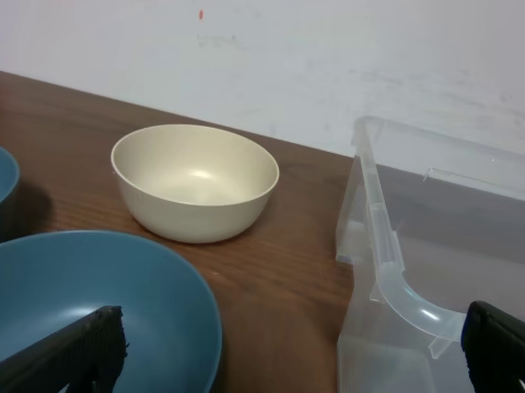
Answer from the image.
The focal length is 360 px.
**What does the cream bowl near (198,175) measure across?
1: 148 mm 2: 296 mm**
1

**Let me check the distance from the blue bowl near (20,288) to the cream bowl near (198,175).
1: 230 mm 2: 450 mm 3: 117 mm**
1

